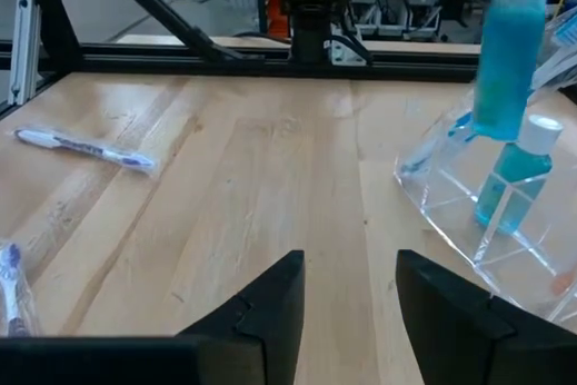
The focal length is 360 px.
Question: In tool terms, how much left/right and up/down until the tool tip points at the white cap? Round it.
Answer: Right: 14 cm, up: 2 cm.

Question: How far forward, along the gripper's axis, is the white cap from the tips of the jaws? Round it.
Answer: Approximately 14 cm.

Question: What about the toothbrush at (40, 138), within 80 cm of the jaw tips?
Answer: Yes.

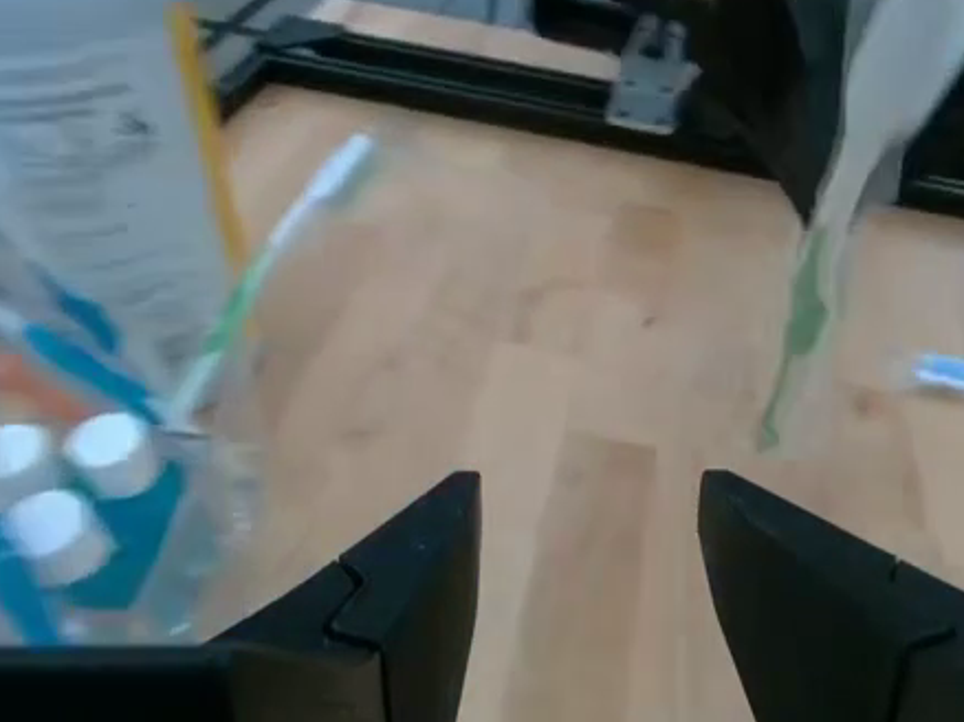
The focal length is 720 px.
Question: In tool terms, how much left/right and up/down until the tool tip points at the white cap at (58, 535)? Round it.
Answer: Left: 15 cm, down: 6 cm.

Question: How far forward, along the gripper's axis, is the toothbrush at (203, 375) from the tips of the jaws? Round it.
Answer: Approximately 18 cm.

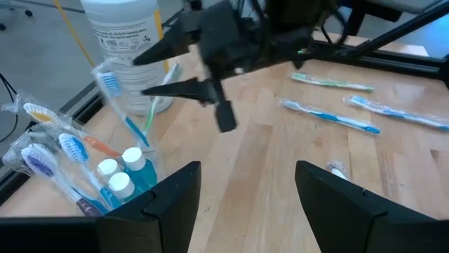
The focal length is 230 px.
Question: In tool terms, how much left/right and up/down until the tool tip points at the white cap at (122, 186)? Round it.
Answer: Left: 12 cm, down: 9 cm.

Question: How far forward, along the gripper's axis, is the toothbrush at (293, 105) from the tips of the jaws? Round it.
Answer: Approximately 36 cm.

